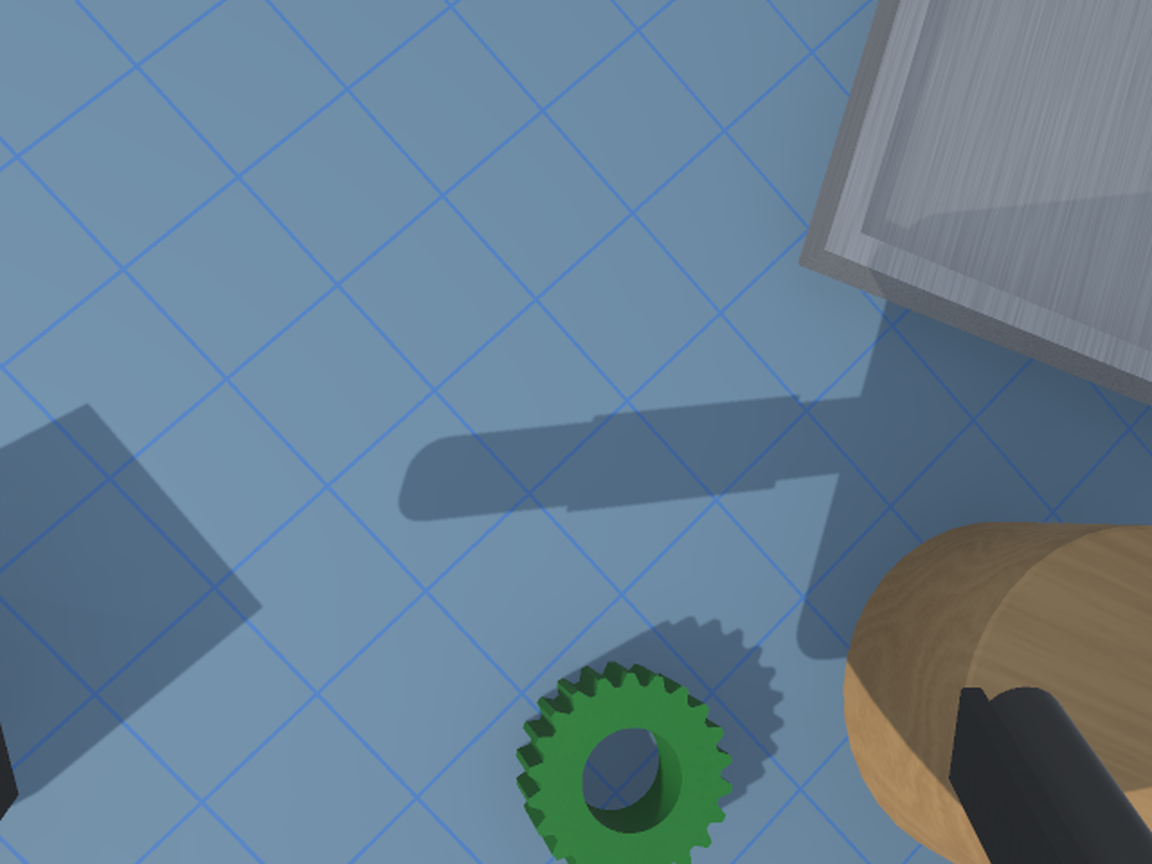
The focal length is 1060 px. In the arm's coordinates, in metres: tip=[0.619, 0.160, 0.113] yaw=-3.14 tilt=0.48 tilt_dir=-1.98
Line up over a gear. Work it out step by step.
Gear: pixel (670, 792)
Where the gripper would land: (436, 656)
Gap right in the image ~ 0.034 m
Gap up in the image ~ -0.020 m
Image right, in the arm's axes = (cos(yaw), sin(yaw)) = (cos(-3.14), sin(-3.14)) = (-1.000, -0.002)
Image up, in the arm's axes = (-sin(yaw), cos(yaw)) = (0.002, -1.000)
Move = gap right * image right + gap up * image up = 0.034 * (-1.000, -0.002) + (-0.020) * (0.002, -1.000) = (-0.034, 0.020) m
Goal = tip + move = (0.619, 0.160) + (-0.034, 0.020) = (0.585, 0.180) m
Length of the move = sqrt((-0.034)**2 + 0.020**2) = 0.039 m
Lined up before the move (within 0.02 m)? 0.039 >= 0.02, so no
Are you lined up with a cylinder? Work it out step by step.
Cylinder: pixel (998, 639)
Where the gripper would land: (436, 656)
Gap right in the image ~ 0.072 m
Gap up in the image ~ 0.004 m
Image right, in the arm's axes = (cos(yaw), sin(yaw)) = (cos(-3.14), sin(-3.14)) = (-1.000, -0.002)
Image up, in the arm's axes = (-sin(yaw), cos(yaw)) = (0.002, -1.000)
Move = gap right * image right + gap up * image up = 0.072 * (-1.000, -0.002) + 0.004 * (0.002, -1.000) = (-0.072, -0.004) m
Goal = tip + move = (0.619, 0.160) + (-0.072, -0.004) = (0.547, 0.156) m
Length of the move = sqrt((-0.072)**2 + (-0.004)**2) = 0.072 m
Lined up (within 0.02 m)? 0.072 >= 0.02, so no
